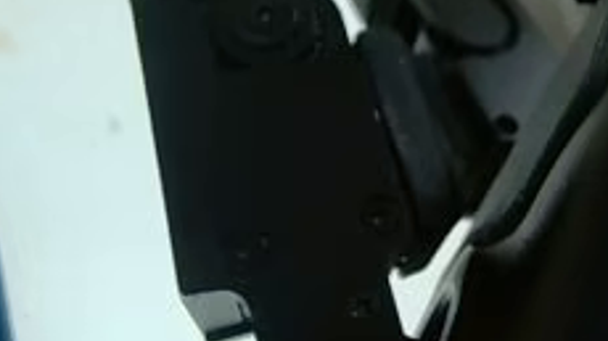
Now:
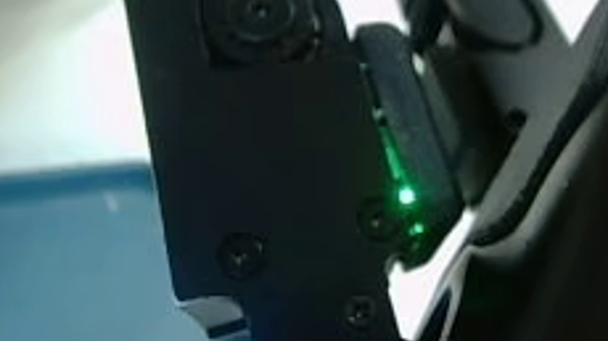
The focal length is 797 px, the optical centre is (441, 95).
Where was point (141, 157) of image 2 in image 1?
out of view
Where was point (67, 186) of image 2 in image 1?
out of view
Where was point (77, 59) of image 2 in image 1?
out of view
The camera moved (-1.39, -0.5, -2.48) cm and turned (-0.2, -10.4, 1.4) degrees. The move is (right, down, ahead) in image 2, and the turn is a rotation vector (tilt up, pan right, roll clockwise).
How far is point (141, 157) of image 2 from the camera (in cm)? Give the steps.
In image 1: out of view, so can't triangulate
Depth: about 26.9 cm
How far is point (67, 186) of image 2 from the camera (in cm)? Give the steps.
In image 1: out of view, so can't triangulate
Depth: about 24.4 cm
